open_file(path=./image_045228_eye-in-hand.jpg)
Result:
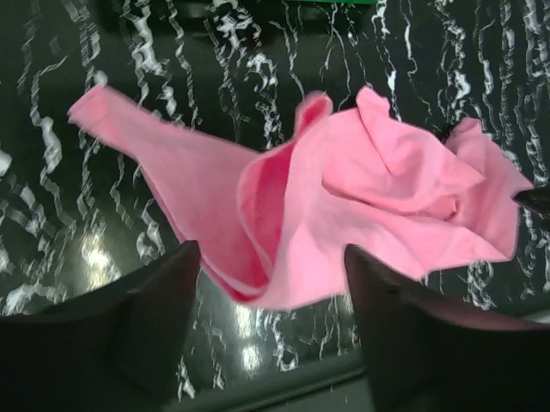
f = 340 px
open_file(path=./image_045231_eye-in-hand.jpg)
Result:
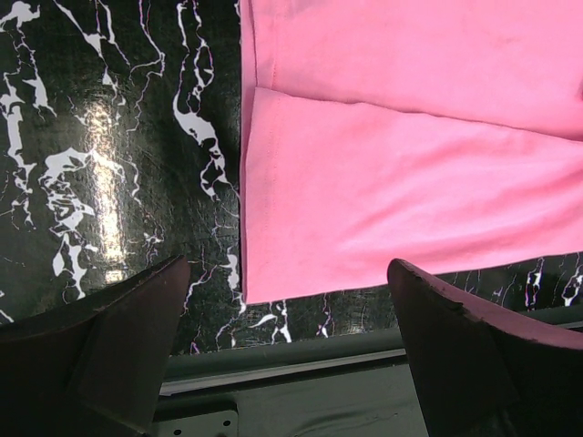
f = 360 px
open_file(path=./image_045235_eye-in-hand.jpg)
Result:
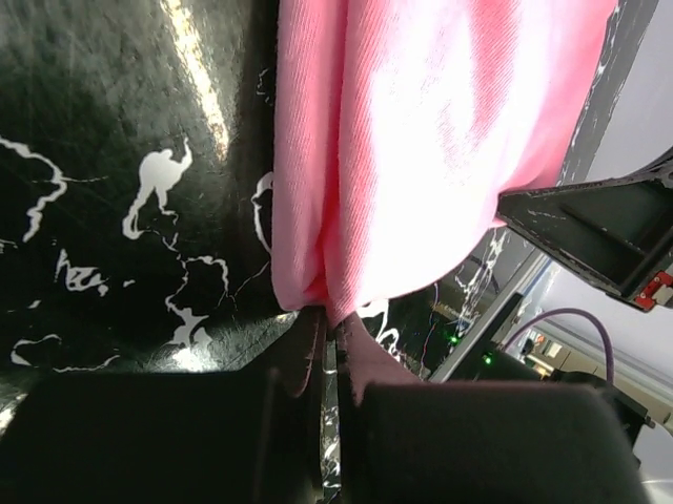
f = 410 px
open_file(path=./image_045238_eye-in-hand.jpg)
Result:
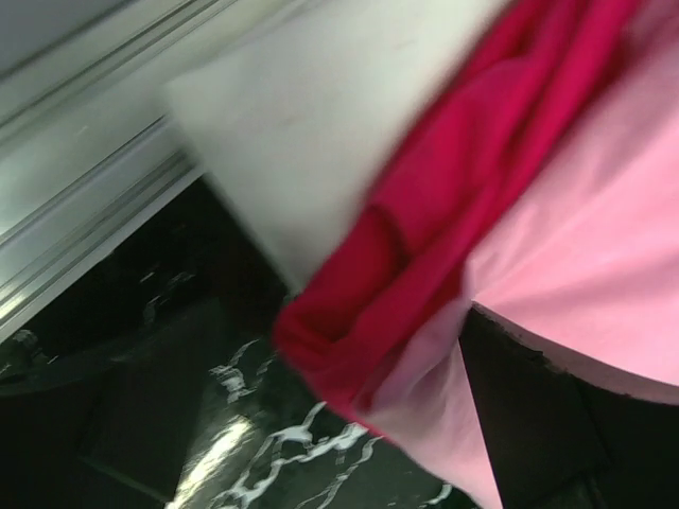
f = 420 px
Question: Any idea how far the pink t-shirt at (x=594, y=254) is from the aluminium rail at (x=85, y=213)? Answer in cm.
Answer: About 17.3 cm

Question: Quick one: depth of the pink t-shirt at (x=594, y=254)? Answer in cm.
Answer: About 15.0 cm

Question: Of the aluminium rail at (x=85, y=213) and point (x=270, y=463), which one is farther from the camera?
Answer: Point (x=270, y=463)

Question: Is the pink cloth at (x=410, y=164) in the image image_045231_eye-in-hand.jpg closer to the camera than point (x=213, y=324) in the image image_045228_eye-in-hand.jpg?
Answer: Yes

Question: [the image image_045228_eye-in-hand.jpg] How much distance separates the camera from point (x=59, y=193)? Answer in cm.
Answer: About 34.5 cm

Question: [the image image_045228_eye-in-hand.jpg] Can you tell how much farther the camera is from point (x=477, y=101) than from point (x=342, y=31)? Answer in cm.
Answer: About 6.8 cm

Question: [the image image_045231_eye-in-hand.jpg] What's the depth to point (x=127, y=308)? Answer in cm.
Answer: About 9.5 cm

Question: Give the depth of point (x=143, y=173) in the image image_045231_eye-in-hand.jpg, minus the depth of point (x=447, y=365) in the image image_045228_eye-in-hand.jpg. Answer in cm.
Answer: 16.6 cm

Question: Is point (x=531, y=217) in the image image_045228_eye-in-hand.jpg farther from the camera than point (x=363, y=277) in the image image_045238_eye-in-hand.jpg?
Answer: Yes

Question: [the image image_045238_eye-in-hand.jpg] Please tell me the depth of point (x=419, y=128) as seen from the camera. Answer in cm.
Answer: About 13.7 cm

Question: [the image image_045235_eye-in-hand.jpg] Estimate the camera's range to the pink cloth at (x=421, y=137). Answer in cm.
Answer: About 13.1 cm

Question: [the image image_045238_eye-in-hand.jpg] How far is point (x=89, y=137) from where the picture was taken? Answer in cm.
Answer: About 12.1 cm

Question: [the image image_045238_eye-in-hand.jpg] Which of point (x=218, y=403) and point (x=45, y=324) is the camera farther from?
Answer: Point (x=218, y=403)

